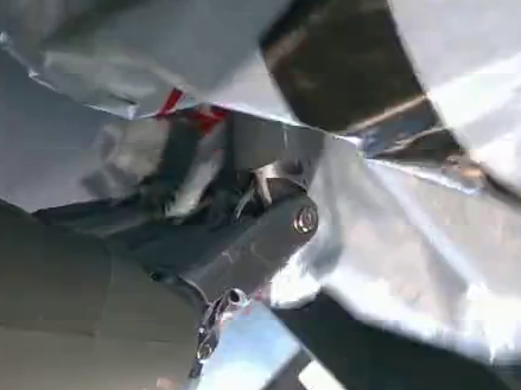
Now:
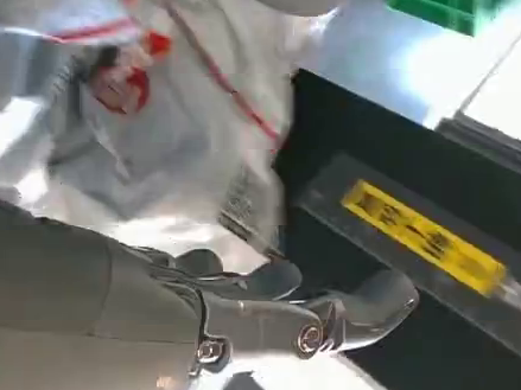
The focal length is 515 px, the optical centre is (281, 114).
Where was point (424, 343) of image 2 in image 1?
out of view
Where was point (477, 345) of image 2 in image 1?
out of view
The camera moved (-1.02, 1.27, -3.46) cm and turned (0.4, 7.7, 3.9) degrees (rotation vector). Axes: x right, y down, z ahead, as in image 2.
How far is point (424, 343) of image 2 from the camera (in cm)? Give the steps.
Match in image 1: out of view, so can't triangulate
Depth by eye ≈ 26.5 cm
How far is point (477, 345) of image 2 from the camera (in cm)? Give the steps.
Match in image 1: out of view, so can't triangulate
Depth by eye ≈ 25.8 cm
